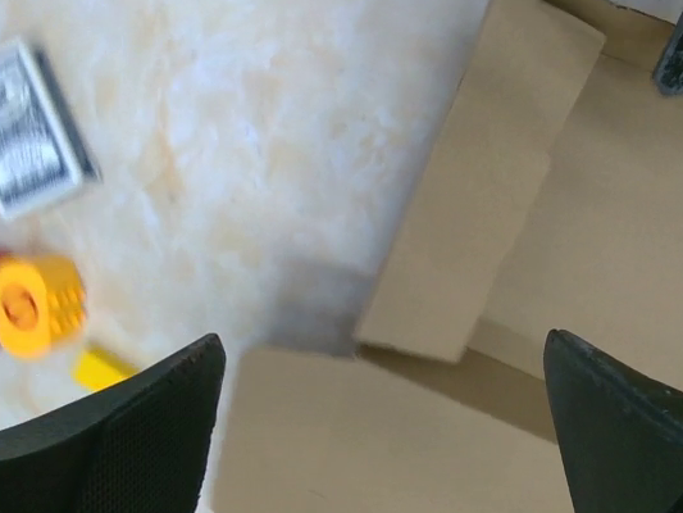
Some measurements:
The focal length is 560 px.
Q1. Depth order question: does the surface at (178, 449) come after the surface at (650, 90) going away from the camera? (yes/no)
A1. no

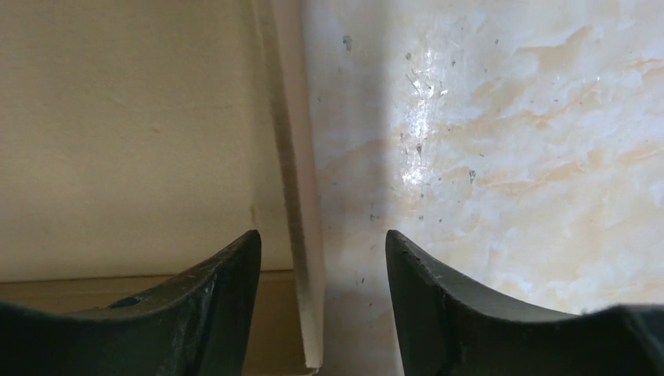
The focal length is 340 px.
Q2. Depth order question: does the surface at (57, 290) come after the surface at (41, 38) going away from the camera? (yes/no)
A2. yes

